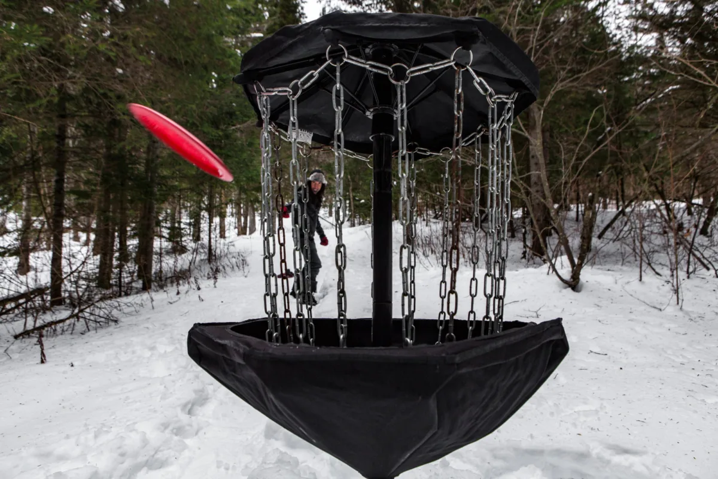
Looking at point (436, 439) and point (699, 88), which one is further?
point (699, 88)

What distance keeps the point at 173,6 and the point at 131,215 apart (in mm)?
3820

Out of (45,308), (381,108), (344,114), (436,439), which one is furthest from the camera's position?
(45,308)

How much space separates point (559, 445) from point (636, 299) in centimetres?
368

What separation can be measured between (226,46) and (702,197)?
31.2 ft

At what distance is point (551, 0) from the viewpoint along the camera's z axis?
5801 millimetres

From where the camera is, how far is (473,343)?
0.91 metres

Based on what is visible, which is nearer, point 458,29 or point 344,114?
point 458,29

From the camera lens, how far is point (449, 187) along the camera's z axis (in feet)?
6.73

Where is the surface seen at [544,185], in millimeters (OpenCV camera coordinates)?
(2484, -724, 5121)

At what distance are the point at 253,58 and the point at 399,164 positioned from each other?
59 centimetres

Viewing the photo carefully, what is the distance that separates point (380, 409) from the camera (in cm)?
91

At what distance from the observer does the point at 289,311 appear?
1.60 meters

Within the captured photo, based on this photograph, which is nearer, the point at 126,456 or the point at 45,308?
the point at 126,456

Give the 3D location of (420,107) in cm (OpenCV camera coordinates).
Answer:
(32, -68, 199)

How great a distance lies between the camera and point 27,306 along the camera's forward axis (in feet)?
15.4

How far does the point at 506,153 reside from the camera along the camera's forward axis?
1.50m

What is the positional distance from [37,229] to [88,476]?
415 centimetres

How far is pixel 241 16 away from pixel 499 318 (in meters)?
8.06

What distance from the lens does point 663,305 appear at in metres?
4.86

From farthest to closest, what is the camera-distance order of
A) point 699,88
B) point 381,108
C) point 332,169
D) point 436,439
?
point 332,169 > point 699,88 > point 381,108 > point 436,439

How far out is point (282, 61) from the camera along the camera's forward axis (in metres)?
1.23

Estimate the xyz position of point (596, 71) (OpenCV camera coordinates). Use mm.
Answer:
(4433, -3128, 7141)
